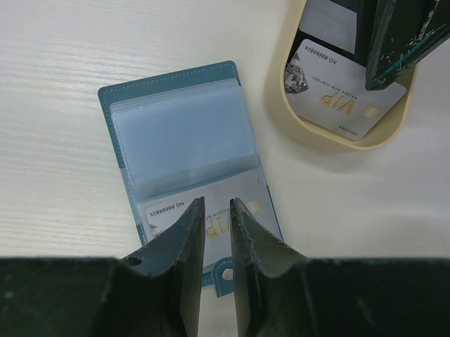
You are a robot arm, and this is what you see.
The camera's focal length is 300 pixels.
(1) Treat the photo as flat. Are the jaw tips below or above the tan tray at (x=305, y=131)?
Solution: Below.
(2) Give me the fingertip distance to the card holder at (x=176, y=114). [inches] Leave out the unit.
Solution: 4
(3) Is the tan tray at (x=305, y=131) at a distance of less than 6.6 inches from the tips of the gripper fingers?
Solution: Yep.
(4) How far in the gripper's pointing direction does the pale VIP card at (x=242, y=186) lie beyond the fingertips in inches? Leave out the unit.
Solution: 2
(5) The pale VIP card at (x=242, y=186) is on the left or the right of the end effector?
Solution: right
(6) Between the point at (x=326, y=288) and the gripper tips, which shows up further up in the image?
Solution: The gripper tips.
